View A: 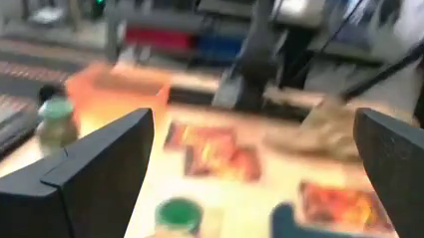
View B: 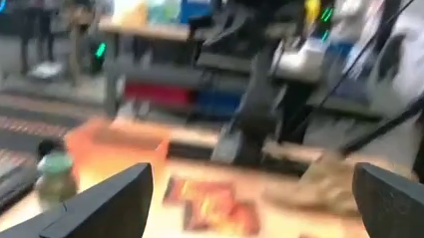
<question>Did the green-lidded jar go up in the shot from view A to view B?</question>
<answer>No</answer>
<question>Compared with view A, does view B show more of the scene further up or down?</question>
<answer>Up</answer>
